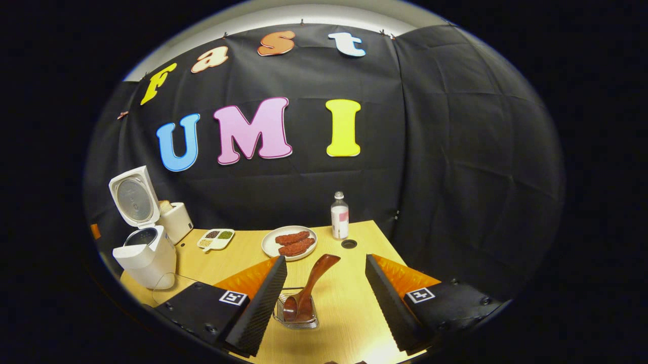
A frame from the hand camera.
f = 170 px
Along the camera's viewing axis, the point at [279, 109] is 62 cm out.
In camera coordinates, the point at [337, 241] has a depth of 54 cm.
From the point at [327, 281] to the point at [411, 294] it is 36 cm.
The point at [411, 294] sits 6 cm from the camera.
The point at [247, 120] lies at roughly 60 cm from the camera.
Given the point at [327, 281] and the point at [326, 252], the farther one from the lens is the point at [326, 252].
